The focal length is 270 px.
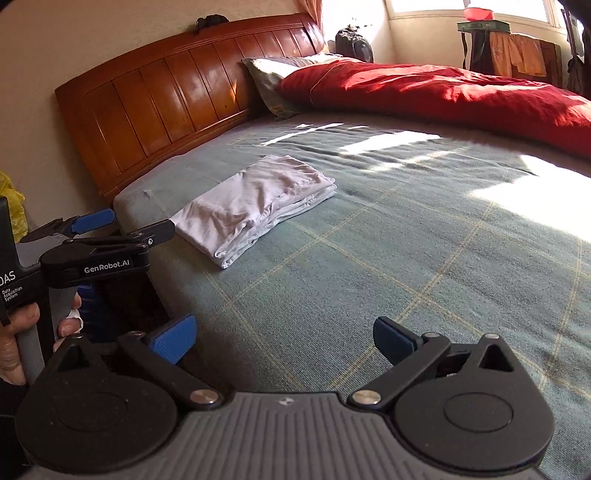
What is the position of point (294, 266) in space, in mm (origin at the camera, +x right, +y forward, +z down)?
(11, 340, 15)

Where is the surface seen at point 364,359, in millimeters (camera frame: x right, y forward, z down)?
(68, 224, 93)

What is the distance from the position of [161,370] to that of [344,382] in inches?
7.31

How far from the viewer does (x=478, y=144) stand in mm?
503

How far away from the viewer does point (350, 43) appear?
145.1 cm

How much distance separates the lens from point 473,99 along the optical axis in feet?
1.738

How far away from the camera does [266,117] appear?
1.200m

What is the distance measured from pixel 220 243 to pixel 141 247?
0.216m

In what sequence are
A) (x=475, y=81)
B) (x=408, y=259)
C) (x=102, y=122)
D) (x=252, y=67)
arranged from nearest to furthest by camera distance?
(x=408, y=259) → (x=475, y=81) → (x=102, y=122) → (x=252, y=67)

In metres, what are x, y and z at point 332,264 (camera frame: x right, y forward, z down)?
(0.055, 0.329, 0.012)

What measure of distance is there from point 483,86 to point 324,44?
1.201 metres

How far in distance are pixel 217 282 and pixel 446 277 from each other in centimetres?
28.3

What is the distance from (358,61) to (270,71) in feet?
1.513

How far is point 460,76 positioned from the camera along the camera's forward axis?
740mm

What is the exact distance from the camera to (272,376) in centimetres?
24.1

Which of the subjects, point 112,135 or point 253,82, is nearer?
point 112,135

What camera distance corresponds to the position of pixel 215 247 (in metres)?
0.390

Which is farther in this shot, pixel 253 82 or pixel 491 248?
pixel 253 82

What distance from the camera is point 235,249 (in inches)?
14.85

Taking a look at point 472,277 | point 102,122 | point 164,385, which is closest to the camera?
point 164,385

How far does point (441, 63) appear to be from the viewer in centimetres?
166.4

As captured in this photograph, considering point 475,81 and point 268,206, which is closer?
point 268,206

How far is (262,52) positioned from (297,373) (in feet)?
4.889
